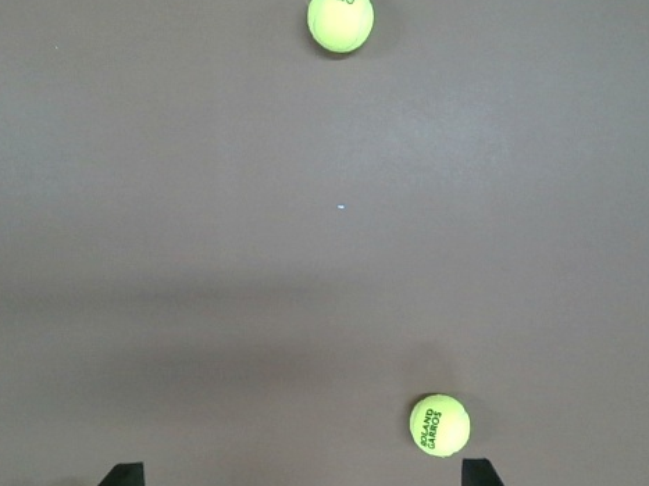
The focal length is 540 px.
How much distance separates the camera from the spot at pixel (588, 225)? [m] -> 0.614 m
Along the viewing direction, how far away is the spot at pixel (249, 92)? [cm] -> 61.8 cm
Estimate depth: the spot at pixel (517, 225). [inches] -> 24.3 in
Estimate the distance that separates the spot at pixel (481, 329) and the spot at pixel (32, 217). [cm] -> 54.8 cm
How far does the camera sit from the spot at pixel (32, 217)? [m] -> 0.643 m
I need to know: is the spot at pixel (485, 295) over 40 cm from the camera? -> yes
